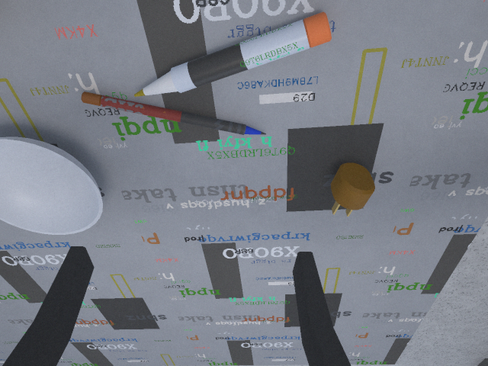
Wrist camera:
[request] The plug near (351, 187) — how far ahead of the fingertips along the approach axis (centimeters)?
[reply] 12.9 centimeters
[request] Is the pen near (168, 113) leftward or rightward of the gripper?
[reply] Left
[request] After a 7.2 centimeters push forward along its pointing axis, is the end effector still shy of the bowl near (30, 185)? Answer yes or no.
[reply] Yes
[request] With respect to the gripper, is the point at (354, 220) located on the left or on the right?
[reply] Right
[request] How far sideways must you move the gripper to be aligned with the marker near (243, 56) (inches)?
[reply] Right 0.7 inches
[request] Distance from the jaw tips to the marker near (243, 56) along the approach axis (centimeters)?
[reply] 14.5 centimeters
